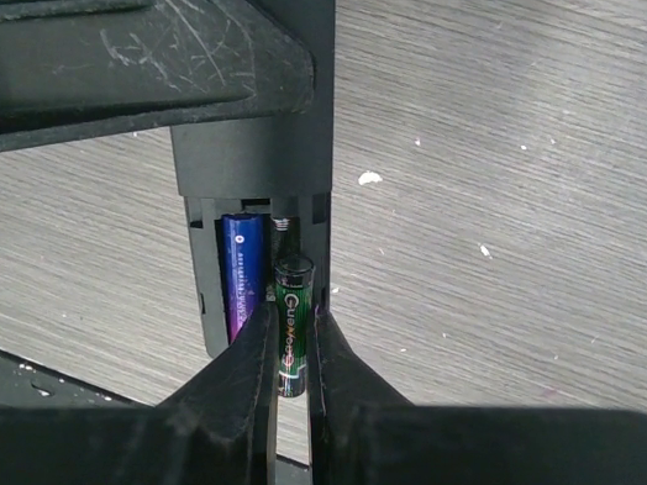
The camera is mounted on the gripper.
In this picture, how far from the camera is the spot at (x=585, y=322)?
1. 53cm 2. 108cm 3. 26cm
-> 3.
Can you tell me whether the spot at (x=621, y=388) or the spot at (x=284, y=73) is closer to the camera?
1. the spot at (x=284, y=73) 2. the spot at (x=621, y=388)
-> 1.
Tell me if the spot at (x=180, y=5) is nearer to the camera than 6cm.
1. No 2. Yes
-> 1.
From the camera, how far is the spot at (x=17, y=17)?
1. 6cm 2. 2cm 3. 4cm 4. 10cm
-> 4.
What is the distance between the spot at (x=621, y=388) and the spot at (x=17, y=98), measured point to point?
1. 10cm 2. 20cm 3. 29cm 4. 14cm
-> 3.
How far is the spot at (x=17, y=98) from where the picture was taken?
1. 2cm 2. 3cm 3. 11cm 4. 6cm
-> 3.
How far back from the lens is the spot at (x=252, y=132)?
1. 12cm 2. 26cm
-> 1.
